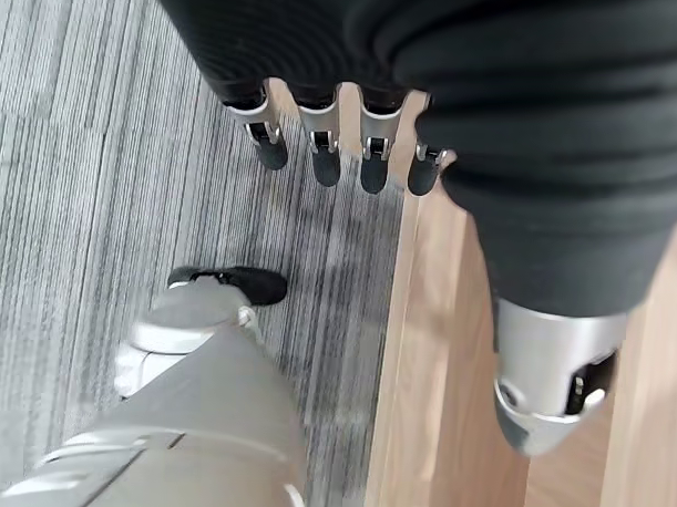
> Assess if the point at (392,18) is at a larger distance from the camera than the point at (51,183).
no
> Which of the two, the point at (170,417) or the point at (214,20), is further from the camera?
I'd go with the point at (170,417).
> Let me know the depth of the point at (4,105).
513 millimetres.
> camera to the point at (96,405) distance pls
I'd estimate 535 millimetres.
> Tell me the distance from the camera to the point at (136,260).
The camera is 556 millimetres from the point at (136,260).
